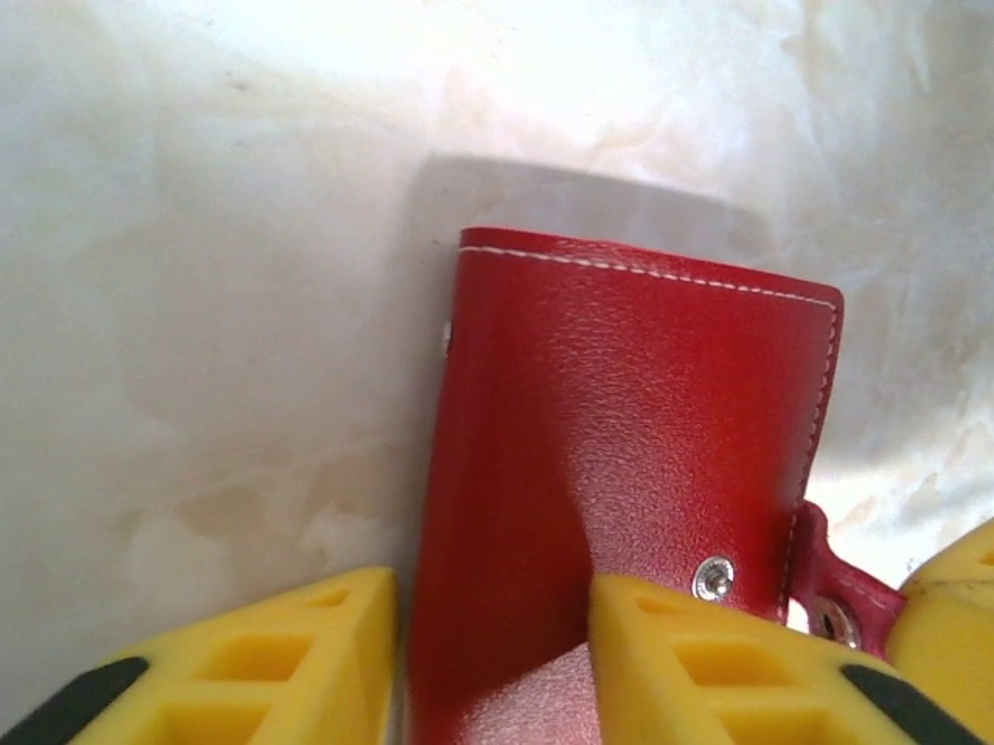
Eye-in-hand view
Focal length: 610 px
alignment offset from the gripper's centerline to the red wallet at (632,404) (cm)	right: 2.1; up: 2.8
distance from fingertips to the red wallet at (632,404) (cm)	3.7
